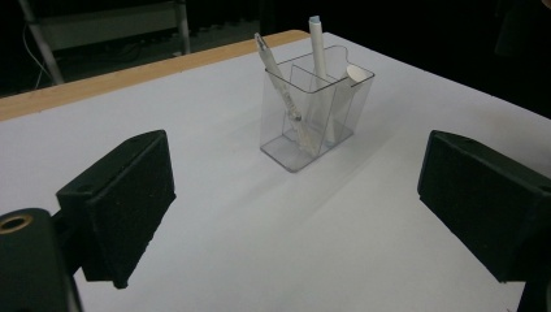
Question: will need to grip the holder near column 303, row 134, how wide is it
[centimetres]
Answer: 14.6

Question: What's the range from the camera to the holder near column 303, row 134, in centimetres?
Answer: 28.6

